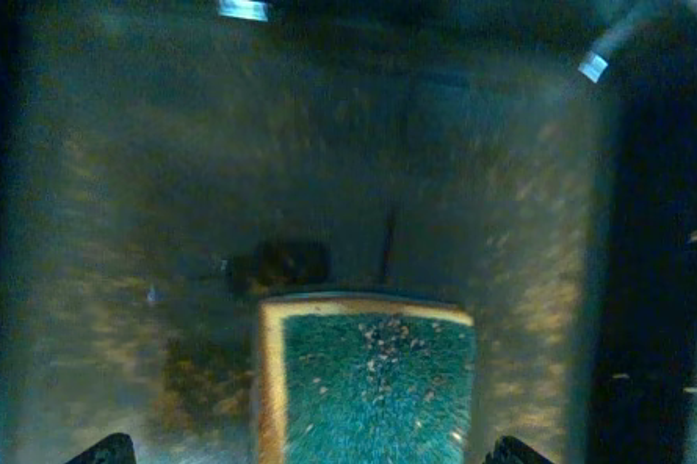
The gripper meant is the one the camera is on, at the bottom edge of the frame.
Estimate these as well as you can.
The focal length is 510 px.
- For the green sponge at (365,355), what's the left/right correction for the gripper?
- right 1.3 centimeters
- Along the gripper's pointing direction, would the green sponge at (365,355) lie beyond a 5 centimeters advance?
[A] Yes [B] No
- [B] No
